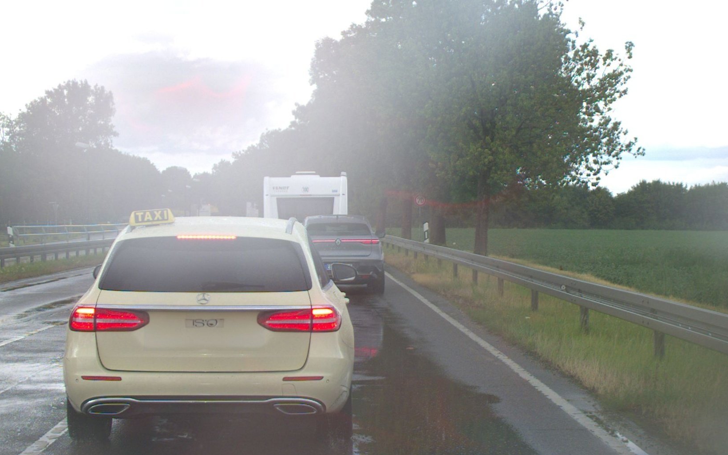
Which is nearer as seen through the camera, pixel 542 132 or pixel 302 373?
pixel 302 373

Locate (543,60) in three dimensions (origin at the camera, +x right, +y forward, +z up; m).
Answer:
(6.10, 51.89, 5.64)

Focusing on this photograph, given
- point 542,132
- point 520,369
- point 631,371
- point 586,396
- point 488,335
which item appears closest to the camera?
point 586,396

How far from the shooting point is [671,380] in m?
12.8

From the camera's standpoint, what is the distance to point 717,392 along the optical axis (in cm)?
1214

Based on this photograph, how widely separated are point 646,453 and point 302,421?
2.35 metres

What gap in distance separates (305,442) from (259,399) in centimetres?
49

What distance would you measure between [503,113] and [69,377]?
4906 cm

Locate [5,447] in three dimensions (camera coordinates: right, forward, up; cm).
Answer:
(-235, 992, -143)

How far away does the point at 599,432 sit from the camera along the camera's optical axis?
417 inches

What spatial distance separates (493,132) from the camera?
185 ft

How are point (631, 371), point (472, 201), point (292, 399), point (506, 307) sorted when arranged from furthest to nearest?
point (472, 201) > point (506, 307) > point (631, 371) > point (292, 399)

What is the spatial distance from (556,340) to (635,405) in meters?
5.25

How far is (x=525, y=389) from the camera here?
1315 cm

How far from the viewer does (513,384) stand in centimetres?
1367

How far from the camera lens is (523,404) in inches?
477

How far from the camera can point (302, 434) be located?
28.9 feet

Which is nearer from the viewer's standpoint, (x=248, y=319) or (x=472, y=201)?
(x=248, y=319)

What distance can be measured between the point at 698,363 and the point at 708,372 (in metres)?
0.23

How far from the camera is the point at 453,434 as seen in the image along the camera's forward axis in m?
10.4

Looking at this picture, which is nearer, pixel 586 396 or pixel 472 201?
pixel 586 396

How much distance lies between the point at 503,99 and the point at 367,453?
1780 inches

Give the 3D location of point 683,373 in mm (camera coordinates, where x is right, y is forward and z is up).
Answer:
(2796, 13329, -1265)
